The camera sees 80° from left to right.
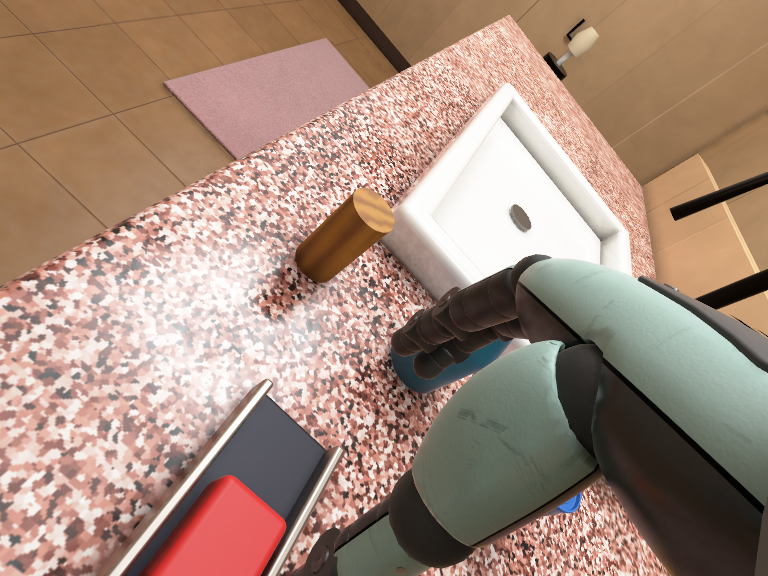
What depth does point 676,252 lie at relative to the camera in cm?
129.7

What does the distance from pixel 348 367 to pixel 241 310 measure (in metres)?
0.106

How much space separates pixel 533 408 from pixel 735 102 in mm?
3085

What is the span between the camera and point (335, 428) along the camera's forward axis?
1.208ft

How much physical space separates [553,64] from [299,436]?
94.46 inches

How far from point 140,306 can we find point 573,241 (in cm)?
84.6

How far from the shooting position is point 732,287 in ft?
2.394

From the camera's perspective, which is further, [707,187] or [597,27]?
[597,27]

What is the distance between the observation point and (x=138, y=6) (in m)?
1.679

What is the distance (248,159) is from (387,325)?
0.693 ft

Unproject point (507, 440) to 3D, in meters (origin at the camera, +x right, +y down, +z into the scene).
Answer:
(0.020, 0.024, 0.074)

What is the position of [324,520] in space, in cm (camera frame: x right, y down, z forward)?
(-4.2, 16.5, 32.7)

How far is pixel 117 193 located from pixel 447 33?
2.184 meters

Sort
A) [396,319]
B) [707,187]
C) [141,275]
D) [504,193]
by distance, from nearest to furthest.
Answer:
1. [141,275]
2. [396,319]
3. [504,193]
4. [707,187]

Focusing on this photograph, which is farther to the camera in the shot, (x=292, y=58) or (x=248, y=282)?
(x=292, y=58)

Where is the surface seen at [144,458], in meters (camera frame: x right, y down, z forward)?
(-0.141, 0.101, 0.272)

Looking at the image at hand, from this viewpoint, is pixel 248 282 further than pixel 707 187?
No

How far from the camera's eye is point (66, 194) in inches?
46.91

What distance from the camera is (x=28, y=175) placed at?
1151 millimetres

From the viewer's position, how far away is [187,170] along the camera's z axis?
1.482 m

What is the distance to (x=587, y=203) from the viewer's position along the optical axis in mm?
1044

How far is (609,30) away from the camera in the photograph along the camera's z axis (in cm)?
241.5

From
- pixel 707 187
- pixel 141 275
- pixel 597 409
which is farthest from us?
pixel 707 187
